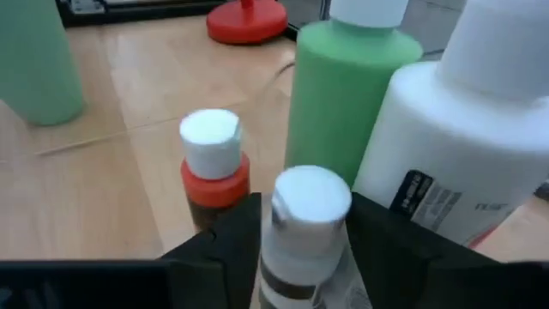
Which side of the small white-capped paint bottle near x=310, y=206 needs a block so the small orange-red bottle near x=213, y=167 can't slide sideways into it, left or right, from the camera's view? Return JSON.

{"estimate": "left"}

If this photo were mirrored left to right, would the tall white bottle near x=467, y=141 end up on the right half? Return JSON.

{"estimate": "no"}

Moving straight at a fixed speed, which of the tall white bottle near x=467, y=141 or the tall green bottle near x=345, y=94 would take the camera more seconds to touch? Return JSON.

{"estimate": "the tall green bottle"}

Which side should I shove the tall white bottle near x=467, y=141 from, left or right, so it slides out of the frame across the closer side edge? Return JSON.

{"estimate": "left"}

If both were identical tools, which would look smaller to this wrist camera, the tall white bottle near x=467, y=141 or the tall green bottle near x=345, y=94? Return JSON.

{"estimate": "the tall green bottle"}

